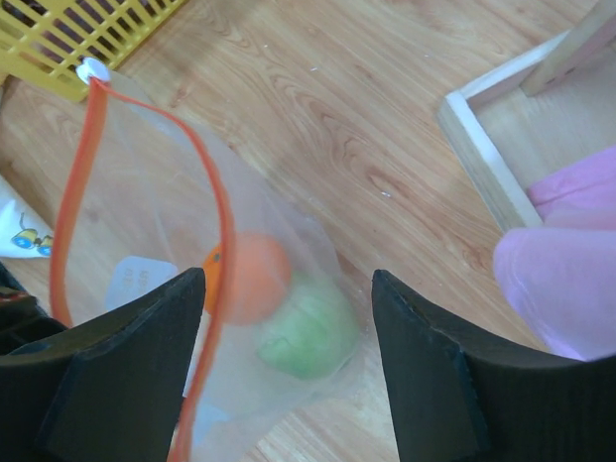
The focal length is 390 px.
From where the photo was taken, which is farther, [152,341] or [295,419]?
[295,419]

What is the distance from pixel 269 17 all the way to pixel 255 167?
18.2cm

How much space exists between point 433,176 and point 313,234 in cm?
14.0

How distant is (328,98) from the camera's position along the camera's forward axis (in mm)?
428

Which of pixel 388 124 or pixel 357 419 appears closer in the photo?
pixel 357 419

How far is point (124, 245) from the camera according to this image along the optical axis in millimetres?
428

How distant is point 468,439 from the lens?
67 mm

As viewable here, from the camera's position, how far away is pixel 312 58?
435 mm

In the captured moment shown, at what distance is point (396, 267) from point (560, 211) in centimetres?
15.3

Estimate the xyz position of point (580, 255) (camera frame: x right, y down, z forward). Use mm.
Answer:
(118, 11, 167)

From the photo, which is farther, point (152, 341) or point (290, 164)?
point (290, 164)

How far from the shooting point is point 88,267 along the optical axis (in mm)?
429

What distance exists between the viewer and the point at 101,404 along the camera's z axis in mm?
74

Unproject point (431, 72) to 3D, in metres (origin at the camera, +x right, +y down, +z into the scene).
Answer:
(0.136, -0.173, 0.420)

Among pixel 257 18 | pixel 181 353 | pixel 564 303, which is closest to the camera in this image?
pixel 181 353

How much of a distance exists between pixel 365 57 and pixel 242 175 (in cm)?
19.1

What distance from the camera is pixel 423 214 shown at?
403 millimetres

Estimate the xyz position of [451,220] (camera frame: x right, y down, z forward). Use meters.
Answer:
(0.149, -0.011, 0.399)

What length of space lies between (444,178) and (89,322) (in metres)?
0.378

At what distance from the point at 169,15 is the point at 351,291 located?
1.287 feet

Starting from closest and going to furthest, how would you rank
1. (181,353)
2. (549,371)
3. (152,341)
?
(549,371) → (152,341) → (181,353)

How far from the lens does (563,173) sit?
0.386m

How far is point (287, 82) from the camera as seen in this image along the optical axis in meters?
0.435
